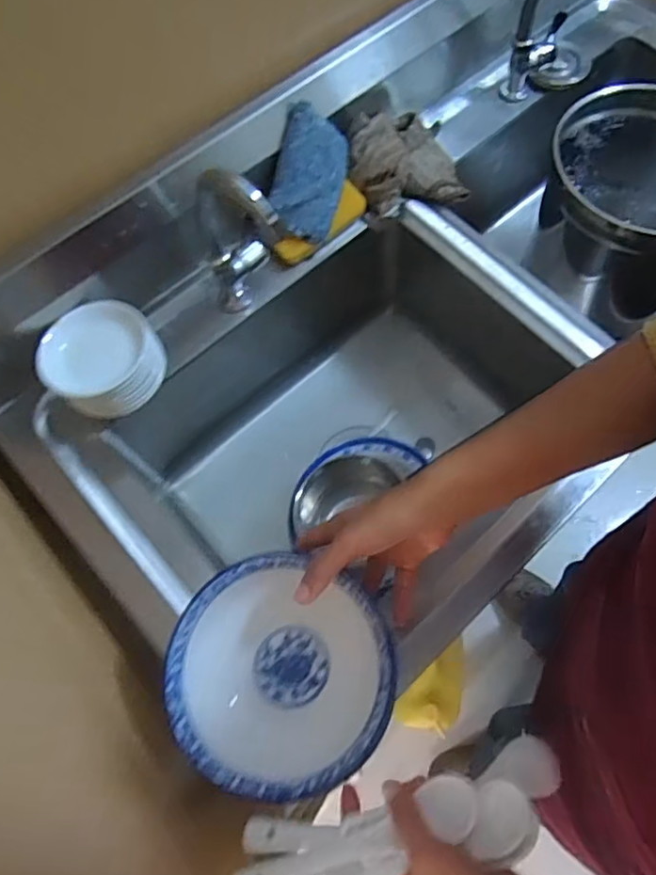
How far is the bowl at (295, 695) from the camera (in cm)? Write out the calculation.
Endpoints: (279, 552), (279, 805)
Real size ≈ 18.5 cm
Size in pixels = 805 − 552 = 253 px
Focal length ≈ 620 px
Depth = focal length × real size ÷ size in pixels = 620 × 18.5 ÷ 253 = 45.3 cm
